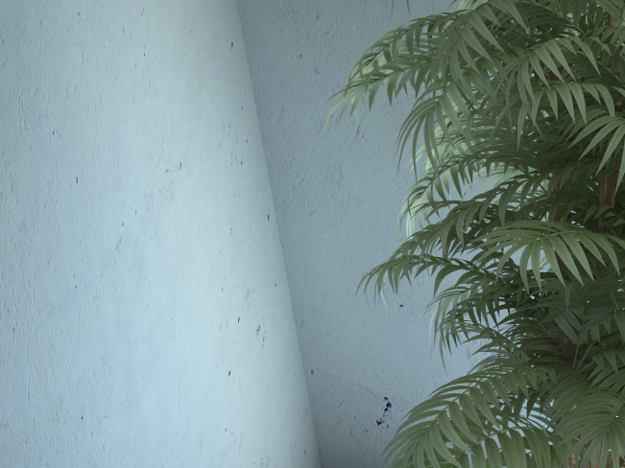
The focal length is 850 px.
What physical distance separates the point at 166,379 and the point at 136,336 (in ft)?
0.70

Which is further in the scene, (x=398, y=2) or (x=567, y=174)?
(x=398, y=2)

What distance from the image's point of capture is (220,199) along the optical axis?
244cm

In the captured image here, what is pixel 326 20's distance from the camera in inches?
94.1

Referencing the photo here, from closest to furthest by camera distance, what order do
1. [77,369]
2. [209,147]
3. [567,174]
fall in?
[567,174]
[77,369]
[209,147]

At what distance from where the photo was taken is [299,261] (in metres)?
2.95

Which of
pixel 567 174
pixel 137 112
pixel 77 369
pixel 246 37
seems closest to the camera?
pixel 567 174

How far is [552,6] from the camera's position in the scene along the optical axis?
1.45 metres

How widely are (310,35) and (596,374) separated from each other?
138 centimetres

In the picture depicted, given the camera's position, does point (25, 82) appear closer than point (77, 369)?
Yes

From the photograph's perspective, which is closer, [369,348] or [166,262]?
[166,262]

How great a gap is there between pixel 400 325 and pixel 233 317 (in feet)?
2.21

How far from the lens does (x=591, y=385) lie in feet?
4.38

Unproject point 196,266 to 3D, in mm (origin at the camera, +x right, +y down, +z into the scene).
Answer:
(-318, 88, 2325)

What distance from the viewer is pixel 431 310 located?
2899 mm

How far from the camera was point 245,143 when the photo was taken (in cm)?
258

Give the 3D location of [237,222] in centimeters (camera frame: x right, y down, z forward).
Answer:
(-23, -3, 257)

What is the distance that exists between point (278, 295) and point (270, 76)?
0.80 m

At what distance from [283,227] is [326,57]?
0.67 meters

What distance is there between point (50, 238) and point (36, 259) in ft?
0.19

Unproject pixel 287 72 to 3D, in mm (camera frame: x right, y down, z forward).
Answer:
(-75, -482, 2525)

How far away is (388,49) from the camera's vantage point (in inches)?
70.0

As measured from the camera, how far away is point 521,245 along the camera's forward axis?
1145 mm
